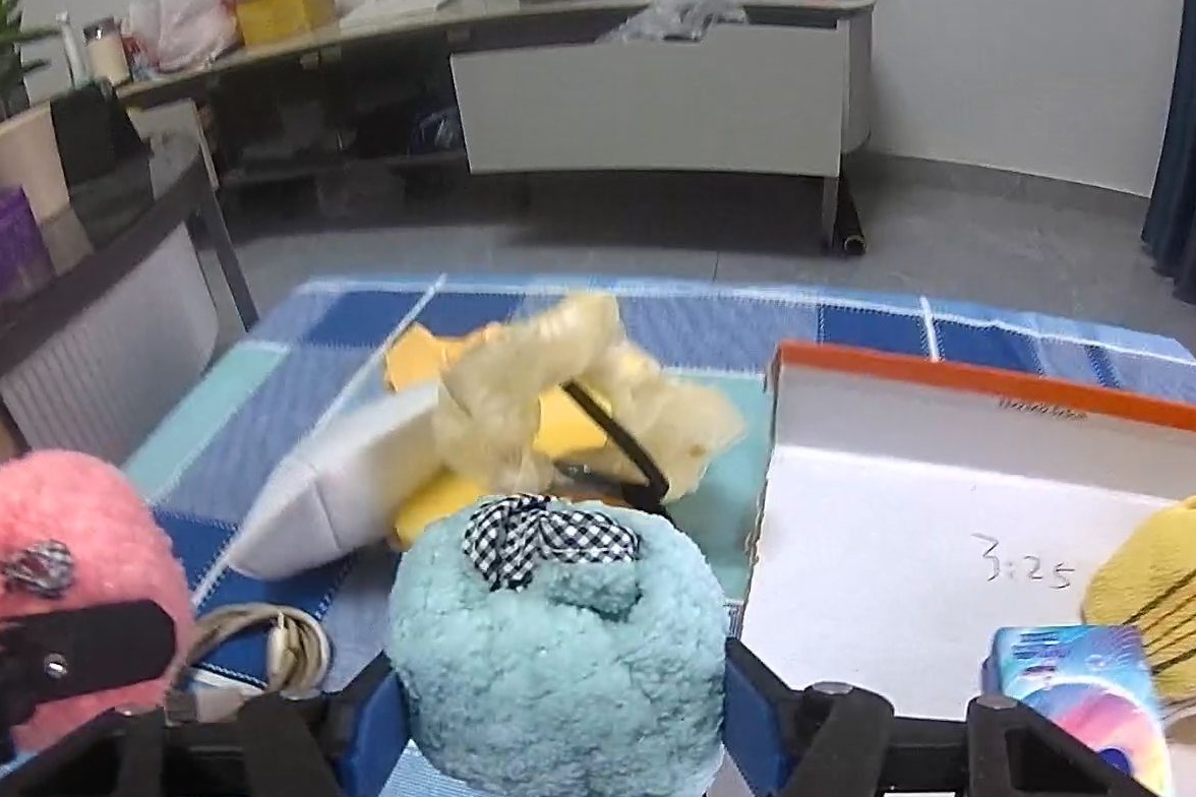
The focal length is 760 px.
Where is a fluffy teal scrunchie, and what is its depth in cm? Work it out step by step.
Location: (559, 659)
Endpoints: (387, 641), (724, 668)
Span in pixels = √((724 - 387)² + (668 - 641)²) = 338 px
Actual span ≈ 5.6 cm
Depth = focal length × actual span / span in pixels = 760 × 5.6 / 338 = 12.6 cm
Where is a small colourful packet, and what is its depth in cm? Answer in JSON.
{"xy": [1082, 689], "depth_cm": 17.2}
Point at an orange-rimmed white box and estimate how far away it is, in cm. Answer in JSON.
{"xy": [1011, 475], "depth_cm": 27.2}
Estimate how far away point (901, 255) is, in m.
1.222
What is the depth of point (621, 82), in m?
1.041
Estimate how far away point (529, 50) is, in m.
1.038
